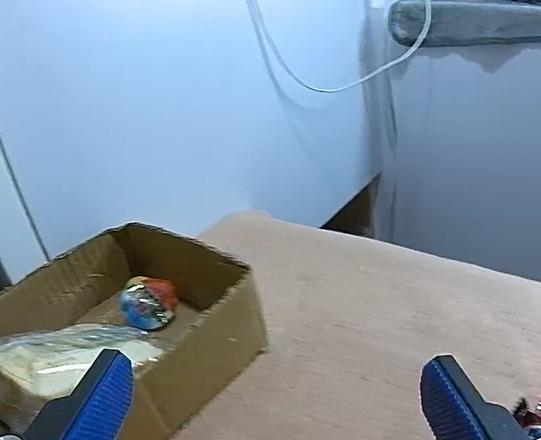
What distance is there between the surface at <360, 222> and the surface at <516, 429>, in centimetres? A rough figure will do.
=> approx. 80 cm
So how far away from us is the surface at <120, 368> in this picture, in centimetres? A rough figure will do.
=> approx. 10 cm
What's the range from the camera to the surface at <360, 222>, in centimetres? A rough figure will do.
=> approx. 86 cm
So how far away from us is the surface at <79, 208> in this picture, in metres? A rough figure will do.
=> approx. 0.35 m
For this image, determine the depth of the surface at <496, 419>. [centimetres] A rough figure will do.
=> approx. 7 cm
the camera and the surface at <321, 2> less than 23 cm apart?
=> no
